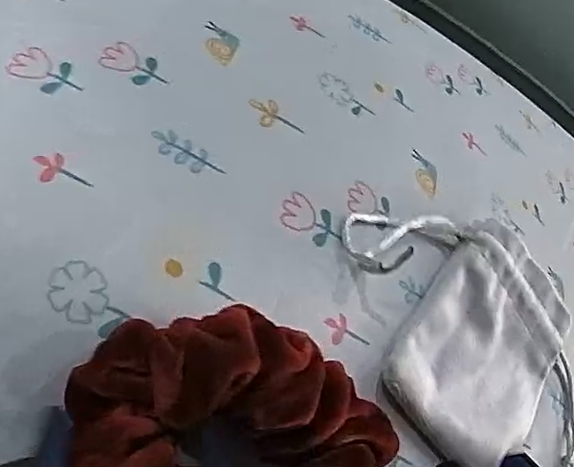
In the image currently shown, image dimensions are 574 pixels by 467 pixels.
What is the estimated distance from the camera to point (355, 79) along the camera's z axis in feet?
0.758

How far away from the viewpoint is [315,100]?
210mm

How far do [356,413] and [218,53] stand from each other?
0.134m

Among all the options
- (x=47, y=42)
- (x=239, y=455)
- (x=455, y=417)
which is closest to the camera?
(x=239, y=455)

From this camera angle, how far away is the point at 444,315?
0.645ft

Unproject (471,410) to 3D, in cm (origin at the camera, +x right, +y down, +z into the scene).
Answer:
(7.2, 6.2, 18.7)

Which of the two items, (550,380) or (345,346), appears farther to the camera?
(550,380)

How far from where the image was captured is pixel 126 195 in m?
0.149

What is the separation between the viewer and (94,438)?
103 millimetres

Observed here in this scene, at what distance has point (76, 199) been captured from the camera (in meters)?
0.141

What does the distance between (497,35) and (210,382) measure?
0.688m

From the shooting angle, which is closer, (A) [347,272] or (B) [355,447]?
(B) [355,447]

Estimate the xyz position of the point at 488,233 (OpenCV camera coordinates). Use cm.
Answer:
(8.4, -0.1, 21.5)

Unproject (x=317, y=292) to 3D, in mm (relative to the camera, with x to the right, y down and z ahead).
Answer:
(10, 18, 171)

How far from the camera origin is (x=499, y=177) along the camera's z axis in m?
0.261

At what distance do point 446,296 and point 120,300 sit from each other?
122 mm

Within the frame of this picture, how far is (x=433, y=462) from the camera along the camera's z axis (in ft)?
0.559

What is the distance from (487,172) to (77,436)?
0.222 metres

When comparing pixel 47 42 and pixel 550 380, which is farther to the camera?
pixel 550 380

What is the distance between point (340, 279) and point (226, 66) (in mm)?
87

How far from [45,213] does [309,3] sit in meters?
0.167

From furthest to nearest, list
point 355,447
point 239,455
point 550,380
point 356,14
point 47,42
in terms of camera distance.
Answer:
point 356,14
point 550,380
point 47,42
point 355,447
point 239,455

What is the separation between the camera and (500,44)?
663 mm
